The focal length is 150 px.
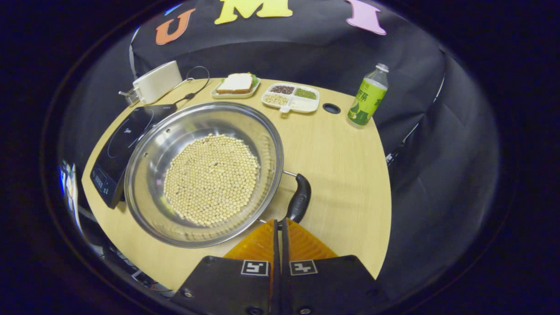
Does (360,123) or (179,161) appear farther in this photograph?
(360,123)

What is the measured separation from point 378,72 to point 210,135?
1.276ft

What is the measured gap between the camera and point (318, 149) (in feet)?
0.963

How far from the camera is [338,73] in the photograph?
507 millimetres

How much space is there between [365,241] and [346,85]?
2.163ft

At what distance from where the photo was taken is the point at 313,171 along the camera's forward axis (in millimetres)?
260

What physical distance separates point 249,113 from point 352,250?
0.298 meters

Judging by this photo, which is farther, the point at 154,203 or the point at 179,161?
the point at 179,161

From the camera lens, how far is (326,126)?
34.2cm

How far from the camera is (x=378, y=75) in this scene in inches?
8.73

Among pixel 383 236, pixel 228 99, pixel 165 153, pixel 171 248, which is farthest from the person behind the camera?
pixel 228 99

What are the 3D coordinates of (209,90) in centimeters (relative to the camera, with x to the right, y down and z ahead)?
(-25.9, -28.5, 45.4)

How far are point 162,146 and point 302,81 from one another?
61.1cm

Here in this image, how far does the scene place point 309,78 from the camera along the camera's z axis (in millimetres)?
567

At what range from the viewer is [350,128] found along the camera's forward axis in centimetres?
34.6

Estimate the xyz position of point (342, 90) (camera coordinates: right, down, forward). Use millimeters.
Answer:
(283, -351, 570)

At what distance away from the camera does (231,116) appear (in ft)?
0.799

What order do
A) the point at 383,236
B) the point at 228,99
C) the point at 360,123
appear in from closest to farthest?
1. the point at 383,236
2. the point at 360,123
3. the point at 228,99

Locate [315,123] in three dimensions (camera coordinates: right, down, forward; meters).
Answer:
(0.087, -0.096, 0.348)

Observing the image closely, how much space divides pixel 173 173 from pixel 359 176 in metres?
0.349

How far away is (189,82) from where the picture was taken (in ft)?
1.725

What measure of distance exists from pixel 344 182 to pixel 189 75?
800 millimetres
